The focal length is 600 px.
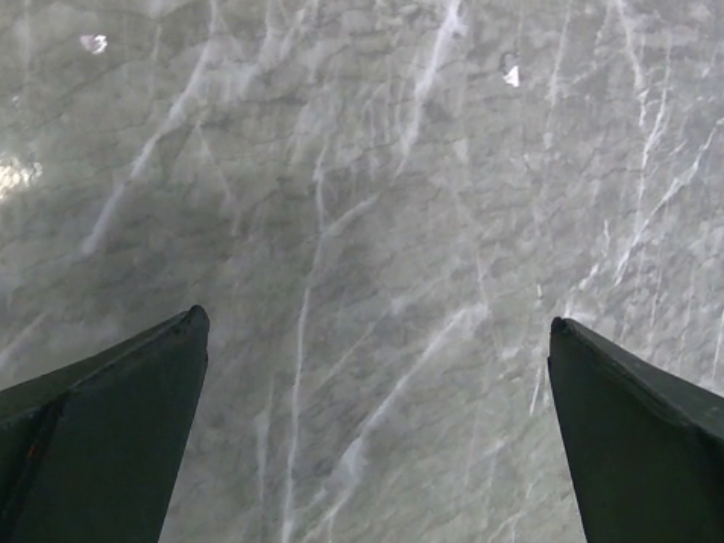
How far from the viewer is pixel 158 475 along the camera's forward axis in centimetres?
12.4

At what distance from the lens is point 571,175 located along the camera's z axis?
0.296m

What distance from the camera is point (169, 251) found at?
8.17 inches

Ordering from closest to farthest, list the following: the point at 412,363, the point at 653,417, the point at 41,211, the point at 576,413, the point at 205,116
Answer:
the point at 653,417, the point at 576,413, the point at 41,211, the point at 205,116, the point at 412,363

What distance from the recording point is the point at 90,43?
0.628 feet

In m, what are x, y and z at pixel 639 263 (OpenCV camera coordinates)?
(0.157, -0.005, 0.326)

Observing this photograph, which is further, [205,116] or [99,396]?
[205,116]

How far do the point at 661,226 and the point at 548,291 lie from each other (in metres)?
0.096

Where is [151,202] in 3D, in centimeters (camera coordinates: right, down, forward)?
(-7.1, -2.3, 20.4)

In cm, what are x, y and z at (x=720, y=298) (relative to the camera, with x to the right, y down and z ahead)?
(23.1, 1.7, 36.7)

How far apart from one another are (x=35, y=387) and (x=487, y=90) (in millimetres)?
225

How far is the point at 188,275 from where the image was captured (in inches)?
8.31

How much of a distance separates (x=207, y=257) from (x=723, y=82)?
334 mm

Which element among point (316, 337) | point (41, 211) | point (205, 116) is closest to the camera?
point (41, 211)

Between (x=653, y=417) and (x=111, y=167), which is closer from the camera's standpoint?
(x=653, y=417)

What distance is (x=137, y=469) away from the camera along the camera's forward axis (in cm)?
11.5

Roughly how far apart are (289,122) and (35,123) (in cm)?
8.3

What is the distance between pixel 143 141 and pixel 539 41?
0.190 metres

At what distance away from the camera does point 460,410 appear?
0.273 m

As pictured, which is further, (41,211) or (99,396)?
(41,211)

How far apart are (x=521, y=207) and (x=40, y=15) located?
20.5 cm

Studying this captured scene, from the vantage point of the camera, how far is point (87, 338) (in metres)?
0.198

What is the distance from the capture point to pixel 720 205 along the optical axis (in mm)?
361
